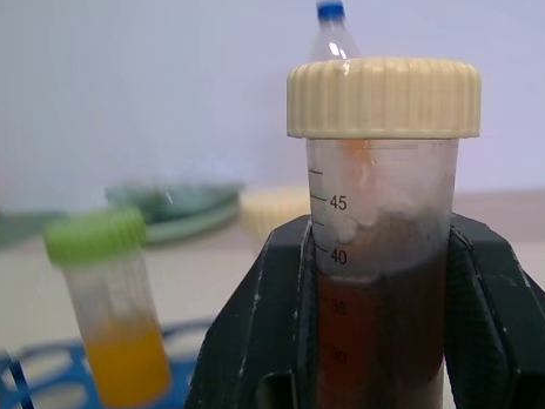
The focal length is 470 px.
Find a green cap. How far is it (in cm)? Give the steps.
Location: (100, 236)
Endpoints: (46, 247), (144, 227)
Span in pixels = sqrt((144 - 46)^2 + (247 - 227)^2) = 100 px
True span: about 3.4 cm
Distance from the camera = focal length * true span / span in pixels = 470 * 3.4 / 100 = 16.0 cm
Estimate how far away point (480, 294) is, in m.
0.067
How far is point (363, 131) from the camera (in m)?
0.069
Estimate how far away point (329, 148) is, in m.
0.074
